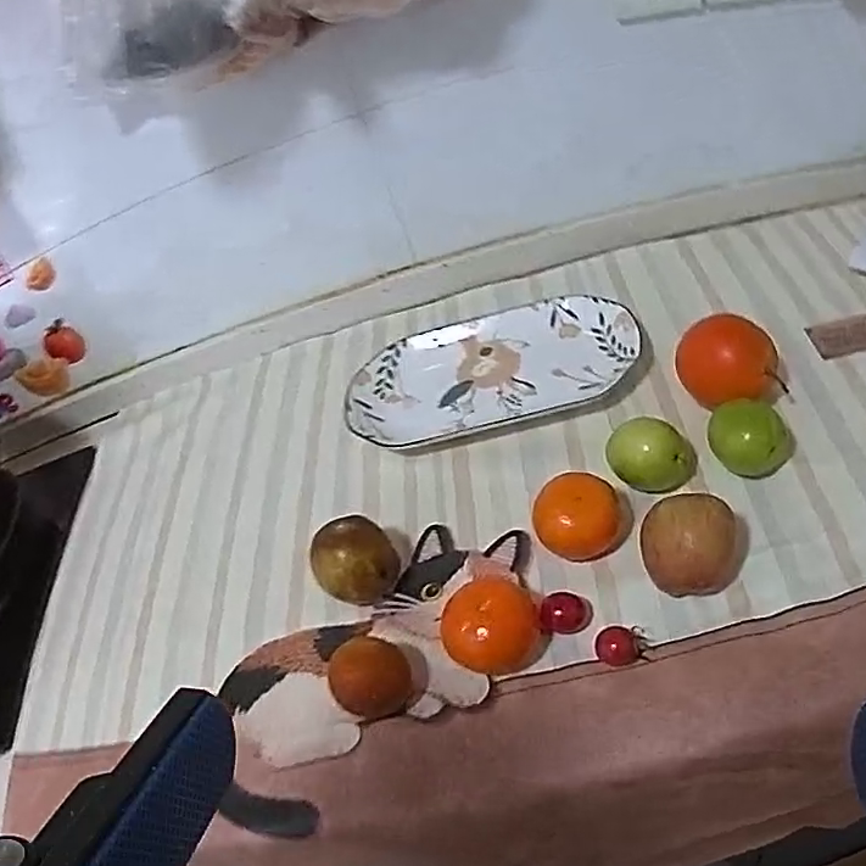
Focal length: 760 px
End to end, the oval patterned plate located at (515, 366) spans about 28.4 cm.
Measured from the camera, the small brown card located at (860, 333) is 64.0 cm away.
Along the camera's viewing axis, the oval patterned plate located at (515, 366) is 70.2 cm out.
